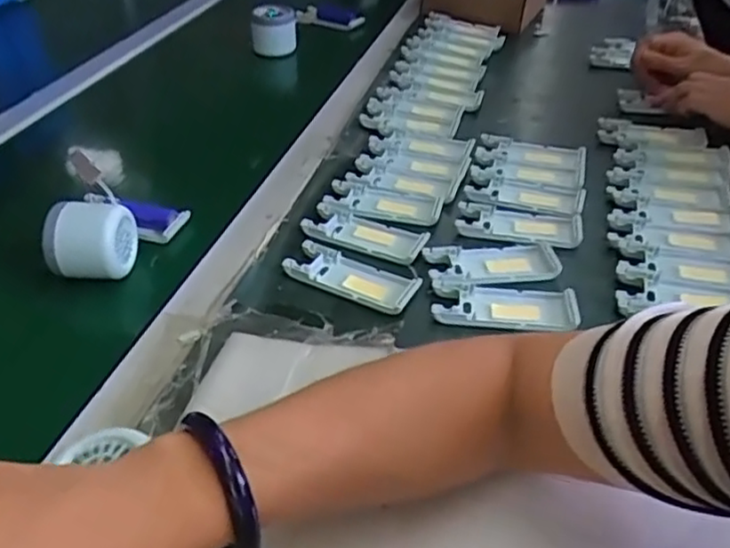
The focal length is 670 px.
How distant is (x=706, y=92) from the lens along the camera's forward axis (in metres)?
0.684

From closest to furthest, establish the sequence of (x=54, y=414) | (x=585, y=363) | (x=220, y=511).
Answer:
(x=220, y=511)
(x=585, y=363)
(x=54, y=414)

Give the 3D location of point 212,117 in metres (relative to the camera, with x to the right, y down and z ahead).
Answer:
(-0.263, -0.270, 1.151)

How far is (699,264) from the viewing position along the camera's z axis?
1.774 feet

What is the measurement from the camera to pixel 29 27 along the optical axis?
4.092ft

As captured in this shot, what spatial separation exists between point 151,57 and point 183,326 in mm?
775

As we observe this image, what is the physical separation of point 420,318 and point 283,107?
61.1 centimetres

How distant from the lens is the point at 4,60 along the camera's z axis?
3.672 feet

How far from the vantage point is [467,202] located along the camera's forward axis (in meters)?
0.603

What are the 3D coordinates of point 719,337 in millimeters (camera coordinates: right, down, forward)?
(140, 25, 270)

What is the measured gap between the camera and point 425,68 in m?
0.839

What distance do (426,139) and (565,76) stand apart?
0.264m

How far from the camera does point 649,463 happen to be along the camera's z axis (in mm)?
285

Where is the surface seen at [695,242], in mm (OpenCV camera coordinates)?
(272, -26, 562)

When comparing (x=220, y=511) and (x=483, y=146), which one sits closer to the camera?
(x=220, y=511)

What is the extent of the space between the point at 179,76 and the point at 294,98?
0.809ft

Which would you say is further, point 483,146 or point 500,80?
point 500,80

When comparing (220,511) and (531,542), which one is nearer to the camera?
(220,511)

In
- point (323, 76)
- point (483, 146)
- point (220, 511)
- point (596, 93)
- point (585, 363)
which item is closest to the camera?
point (220, 511)

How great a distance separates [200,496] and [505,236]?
0.379m

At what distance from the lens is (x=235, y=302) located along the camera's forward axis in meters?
0.498

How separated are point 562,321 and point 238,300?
0.782 feet

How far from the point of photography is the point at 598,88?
800 millimetres
